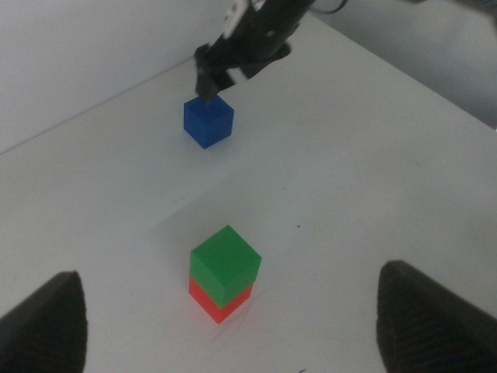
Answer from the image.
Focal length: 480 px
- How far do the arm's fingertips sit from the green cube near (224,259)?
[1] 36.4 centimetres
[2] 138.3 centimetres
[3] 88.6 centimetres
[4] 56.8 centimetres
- [1] 36.4 centimetres
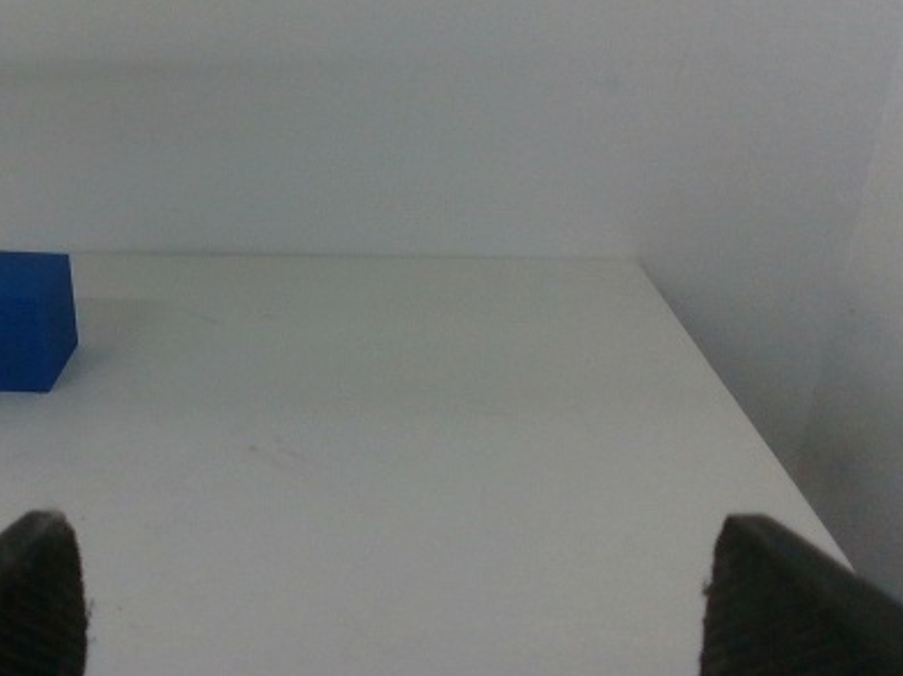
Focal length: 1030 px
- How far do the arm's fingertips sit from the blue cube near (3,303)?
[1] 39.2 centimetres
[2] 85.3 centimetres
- [1] 39.2 centimetres
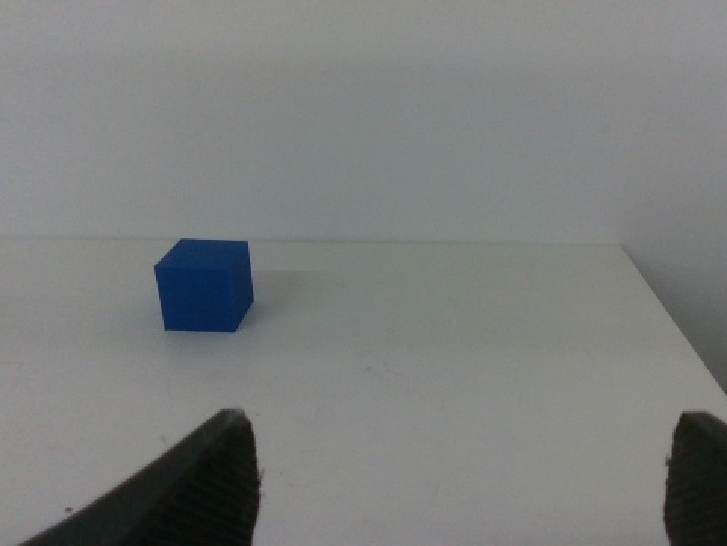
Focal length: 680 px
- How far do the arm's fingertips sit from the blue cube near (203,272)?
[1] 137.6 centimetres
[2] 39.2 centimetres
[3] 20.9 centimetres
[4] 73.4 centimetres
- [2] 39.2 centimetres
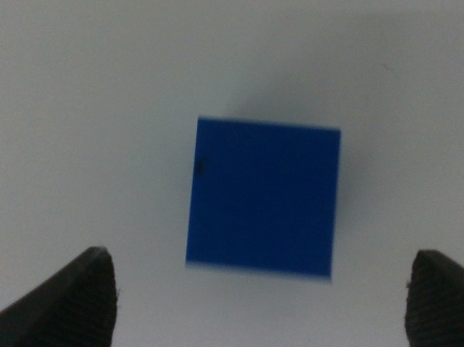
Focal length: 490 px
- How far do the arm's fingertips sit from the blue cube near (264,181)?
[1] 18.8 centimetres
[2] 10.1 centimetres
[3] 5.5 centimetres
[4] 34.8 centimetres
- [3] 5.5 centimetres
